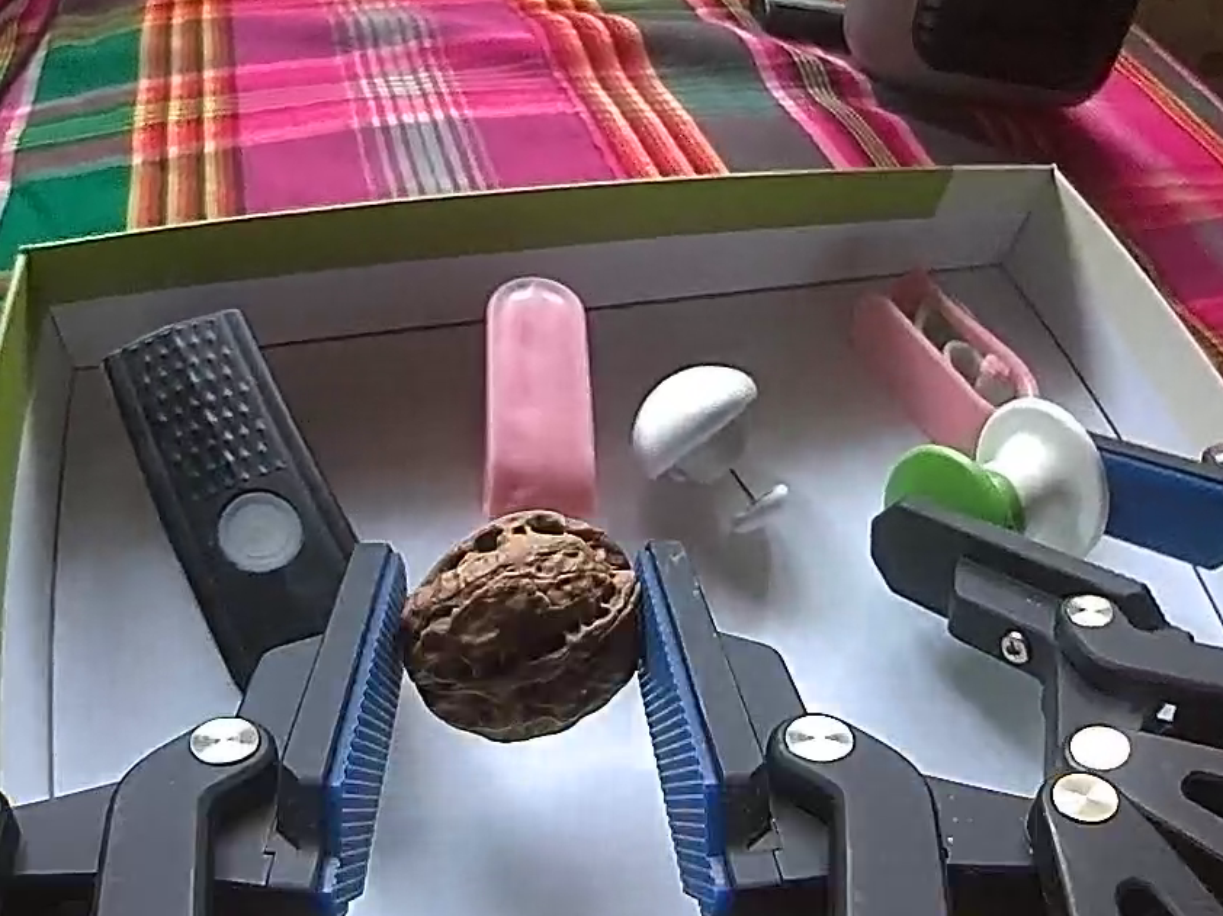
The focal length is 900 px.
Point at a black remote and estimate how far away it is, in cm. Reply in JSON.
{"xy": [254, 523], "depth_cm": 13.0}
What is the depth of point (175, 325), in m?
0.169
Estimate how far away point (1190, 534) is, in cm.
12.4
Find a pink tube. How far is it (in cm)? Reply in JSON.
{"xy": [536, 327], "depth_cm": 15.7}
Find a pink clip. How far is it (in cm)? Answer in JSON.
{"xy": [924, 346], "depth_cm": 17.6}
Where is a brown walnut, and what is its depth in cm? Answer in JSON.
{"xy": [520, 627], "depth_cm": 10.2}
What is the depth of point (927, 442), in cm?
17.9
